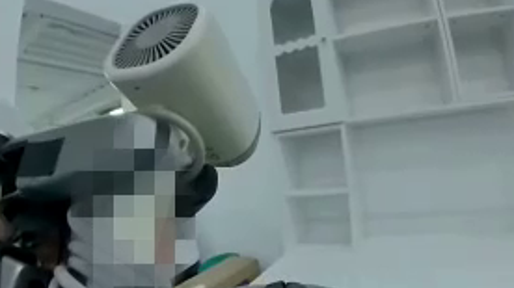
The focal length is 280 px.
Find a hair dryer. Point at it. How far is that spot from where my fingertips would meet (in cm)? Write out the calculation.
Where the fingertips would meet: pixel (271, 283), depth ≈ 10.7 cm
Hair dryer: pixel (181, 80), depth ≈ 14.2 cm
Ahead = object depth − fingertip depth = 14.2 − 10.7 = 3.5 cm
Right of the fingertips ≈ -5.0 cm
Down from the fingertips ≈ -9.1 cm
Total distance = √(ahead² + right² + down²) = √(3.5² + (-5.0)² + (-9.1)²) = 11.0 cm
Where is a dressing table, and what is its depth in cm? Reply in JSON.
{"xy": [438, 277], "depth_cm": 75.3}
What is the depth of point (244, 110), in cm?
19.2
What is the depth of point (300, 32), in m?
1.08
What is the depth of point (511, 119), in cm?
98.3
